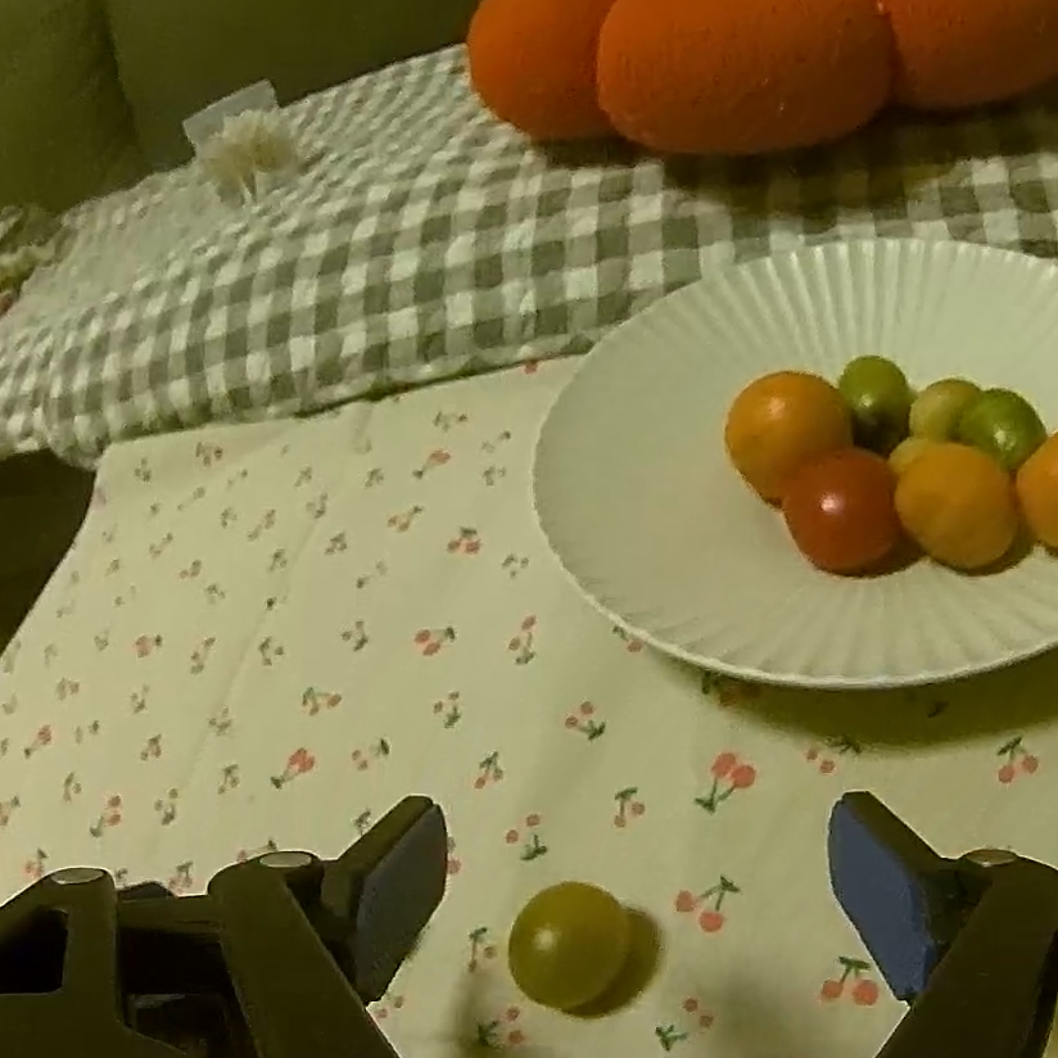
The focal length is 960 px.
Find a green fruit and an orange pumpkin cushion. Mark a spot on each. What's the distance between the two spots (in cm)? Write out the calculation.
Green fruit: pixel (568, 946), depth: about 20.7 cm
Orange pumpkin cushion: pixel (794, 4), depth: about 32.6 cm
Gap across the image: about 32.1 cm
Depth gap = 32.6 - 20.7 = 11.9 cm
Straight-line distance = sqrt(gap across the image^2 + depth gap^2) = sqrt(32.1^2 + 11.9^2) = 34.2 cm
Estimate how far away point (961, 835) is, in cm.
21.6
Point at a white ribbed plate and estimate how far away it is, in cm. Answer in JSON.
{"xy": [676, 480], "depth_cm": 31.0}
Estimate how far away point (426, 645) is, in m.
0.323
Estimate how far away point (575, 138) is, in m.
0.421
